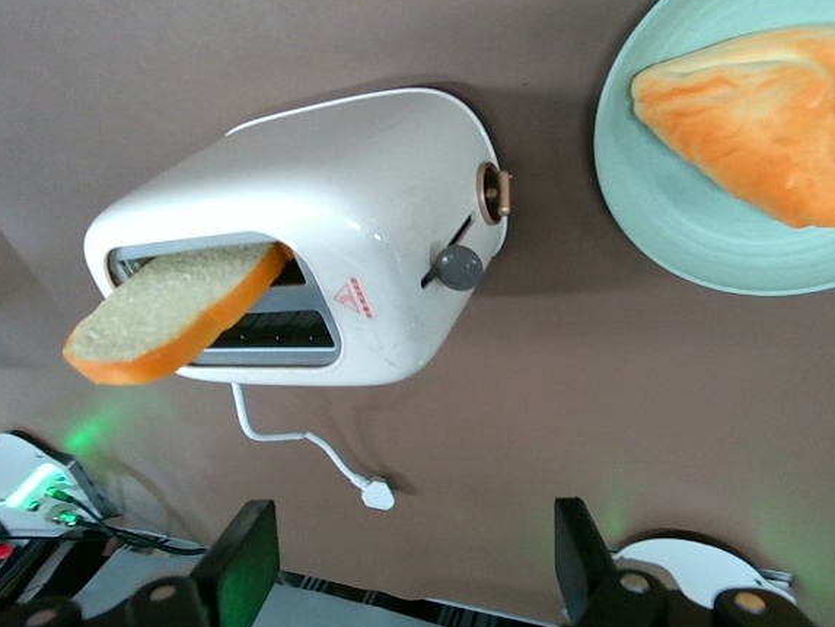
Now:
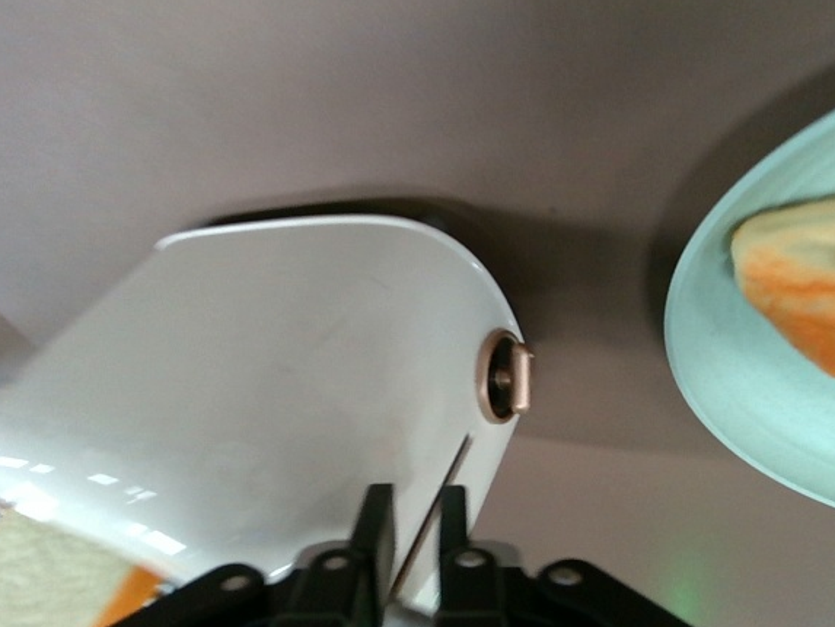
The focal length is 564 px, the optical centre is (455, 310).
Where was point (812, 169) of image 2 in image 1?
[670, 37]
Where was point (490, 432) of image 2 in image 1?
[485, 228]
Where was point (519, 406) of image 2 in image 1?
[503, 209]
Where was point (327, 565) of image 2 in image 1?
on the gripper
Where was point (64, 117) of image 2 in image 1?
[165, 38]
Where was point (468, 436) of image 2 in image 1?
[471, 216]
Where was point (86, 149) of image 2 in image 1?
[175, 65]
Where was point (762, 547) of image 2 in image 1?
[669, 374]
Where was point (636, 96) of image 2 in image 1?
[575, 1]
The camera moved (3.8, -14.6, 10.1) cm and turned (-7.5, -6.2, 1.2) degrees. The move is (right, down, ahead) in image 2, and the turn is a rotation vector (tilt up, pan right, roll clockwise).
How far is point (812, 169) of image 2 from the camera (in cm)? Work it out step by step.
Match in image 1: (670, 37)
Lens distortion: small
Corrected for the turn = (670, 37) rotated by (7.5, 6.2, -1.2) degrees = (757, -84)
Disparity in y = -84 - 169 = -253 px
Pixels from centre = -84 - 310 = -394 px
Depth = (focal length · move down - pixels from centre · move ahead) / disparity = (564 · (-14.6) - (-394) · 10.1) / (-253) = (-8234.4 - (-3979.4)) / (-253) = -4255 / (-253) = 16.8 cm
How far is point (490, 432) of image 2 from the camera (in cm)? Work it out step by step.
Match in image 1: (485, 228)
Lens distortion: small
Corrected for the turn = (485, 228) rotated by (7.5, 6.2, -1.2) degrees = (546, 148)
Disparity in y = 148 - 432 = -284 px
Pixels from centre = 148 - 310 = -162 px
Depth = (focal length · move down - pixels from centre · move ahead) / disparity = (564 · (-14.6) - (-162) · 10.1) / (-284) = (-8234.4 - (-1636.2)) / (-284) = -6598.2 / (-284) = 23.2 cm
